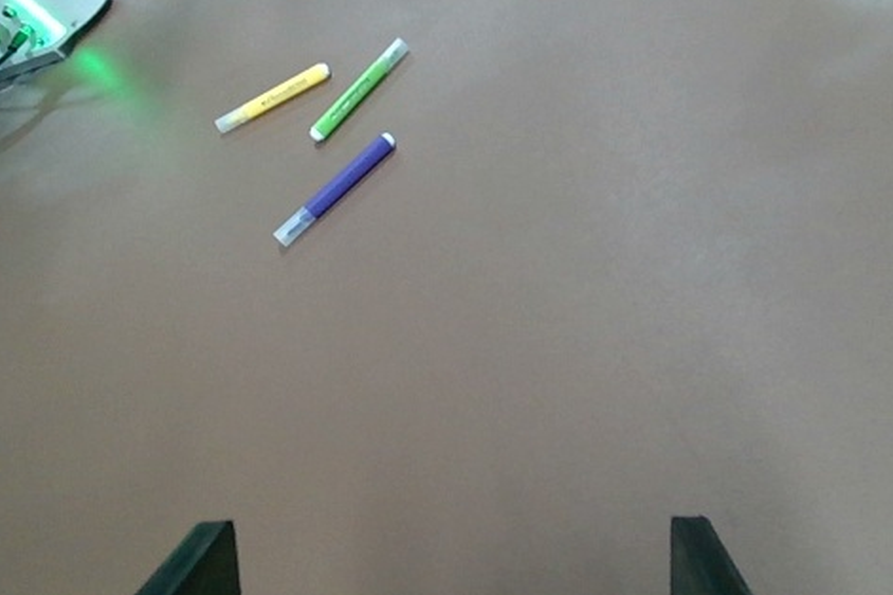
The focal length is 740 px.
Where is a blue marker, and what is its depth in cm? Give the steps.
Position in the image: (378, 150)
Opposite edges: (280, 239), (393, 136)
Apparent size = √((393 − 280)² + (239 − 136)²) = 153 px
Real size ≈ 13.1 cm
Distance from the camera = focal length × real size ÷ apparent size = 740 × 13.1 ÷ 153 = 63.4 cm
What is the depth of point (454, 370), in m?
0.488
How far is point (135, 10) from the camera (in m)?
1.059
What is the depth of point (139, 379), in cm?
59.6
